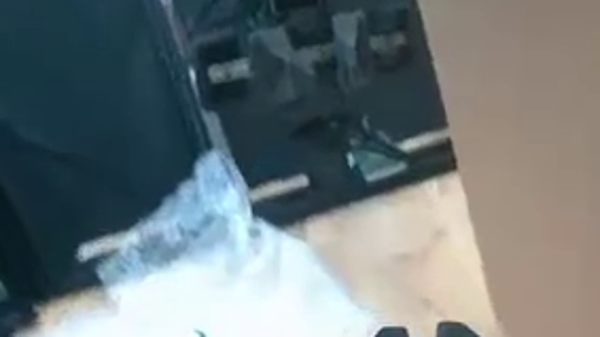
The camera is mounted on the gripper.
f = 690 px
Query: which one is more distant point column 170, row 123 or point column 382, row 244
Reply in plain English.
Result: In terms of distance to the camera, between point column 170, row 123 and point column 382, row 244 the larger belongs to point column 170, row 123.
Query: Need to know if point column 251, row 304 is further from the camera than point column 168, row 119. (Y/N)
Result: N.
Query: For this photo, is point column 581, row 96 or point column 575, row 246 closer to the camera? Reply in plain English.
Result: Comparing how far point column 581, row 96 and point column 575, row 246 are from the camera, the nearer is point column 581, row 96.
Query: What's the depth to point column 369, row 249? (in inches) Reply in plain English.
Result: The camera sees point column 369, row 249 at a depth of 24 inches.
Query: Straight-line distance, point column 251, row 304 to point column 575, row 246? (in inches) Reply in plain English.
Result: Measured in 3D, the distance from point column 251, row 304 to point column 575, row 246 is 14 inches.
